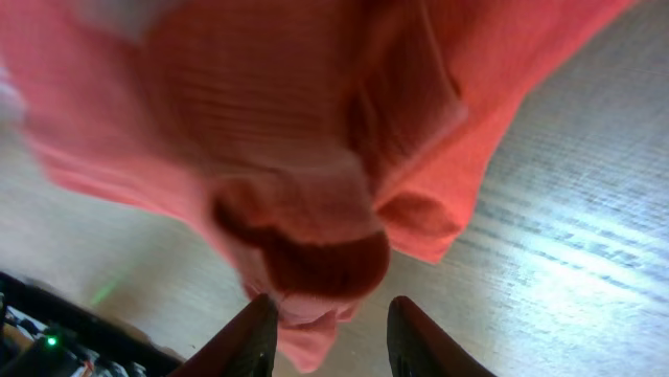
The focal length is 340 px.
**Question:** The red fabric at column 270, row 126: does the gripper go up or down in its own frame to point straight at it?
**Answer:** up

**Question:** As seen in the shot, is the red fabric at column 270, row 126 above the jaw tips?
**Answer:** yes

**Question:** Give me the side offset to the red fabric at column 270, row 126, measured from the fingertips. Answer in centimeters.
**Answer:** left 2.2 centimeters

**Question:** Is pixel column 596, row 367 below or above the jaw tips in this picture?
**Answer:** below

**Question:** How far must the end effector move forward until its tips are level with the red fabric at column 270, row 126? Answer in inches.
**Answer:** 1.9 inches

